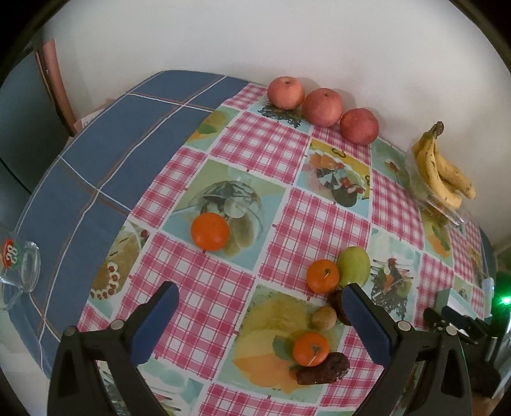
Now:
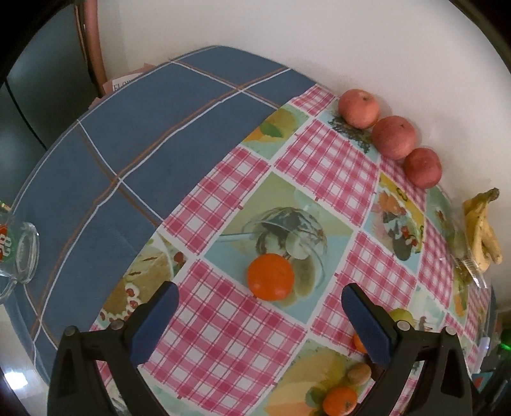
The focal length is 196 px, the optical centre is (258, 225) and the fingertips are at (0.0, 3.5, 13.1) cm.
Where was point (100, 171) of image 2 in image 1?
[82, 188]
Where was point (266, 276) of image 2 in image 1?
[203, 228]
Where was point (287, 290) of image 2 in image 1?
[223, 237]
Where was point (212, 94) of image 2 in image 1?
[160, 113]
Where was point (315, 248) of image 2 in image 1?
[250, 207]
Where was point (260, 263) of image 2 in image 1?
[198, 220]
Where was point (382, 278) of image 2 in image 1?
[326, 224]
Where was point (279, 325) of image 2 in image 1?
[227, 274]
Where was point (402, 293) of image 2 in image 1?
[356, 237]
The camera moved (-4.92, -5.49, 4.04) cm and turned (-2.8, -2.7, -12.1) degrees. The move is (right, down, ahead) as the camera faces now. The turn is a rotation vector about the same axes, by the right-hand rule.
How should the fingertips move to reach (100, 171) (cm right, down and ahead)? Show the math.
In image 1: (82, 188)
Lens distortion: too large to triangulate
Depth ≈ 17.1 cm
Right of the camera ≈ -19.0 cm
Down from the camera ≈ -6.4 cm
Offset = (right, down, depth) - fingertips = (-19.0, -6.4, 17.1) - (0.0, 3.5, 13.1) = (-19.0, -9.9, 4.0) cm
Would the fingertips close on that exact spot? no
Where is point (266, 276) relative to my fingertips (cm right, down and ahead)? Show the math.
In image 1: (203, 228)
Lens distortion: small
Corrected for the turn = (203, 228) rotated by (2.8, 2.7, 12.1) degrees = (214, 208)
Disparity in y = 208 - 276 = -68 px
Pixels from centre = 208 - 225 = -17 px
Depth = (focal length · move down - pixels from centre · move ahead) / disparity = (196 · (-5.49) - (-17) · 4.04) / (-68) = (-1076.04 - (-68.68)) / (-68) = -1007.36 / (-68) = 14.8 cm
Right of the camera = (x - centre x) · depth / focal length = (266 - 258) · 14.8 / 196 = 0.6 cm
Down from the camera = (y - centre y) · depth / focal length = (276 - 225) · 14.8 / 196 = 3.9 cm
Offset = (right, down, depth) - fingertips = (0.6, 3.9, 14.8) - (0.0, 3.5, 13.1) = (0.6, 0.4, 1.7) cm
Would the fingertips close on that exact spot? no
